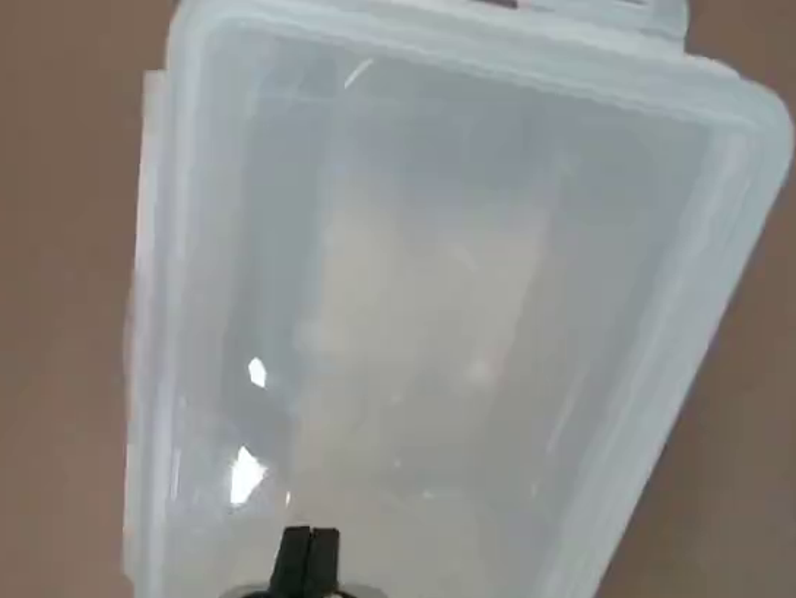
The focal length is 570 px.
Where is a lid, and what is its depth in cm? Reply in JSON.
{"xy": [450, 237], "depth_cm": 26.1}
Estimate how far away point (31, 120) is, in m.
0.250
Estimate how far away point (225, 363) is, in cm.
28.6
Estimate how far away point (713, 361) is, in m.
0.282
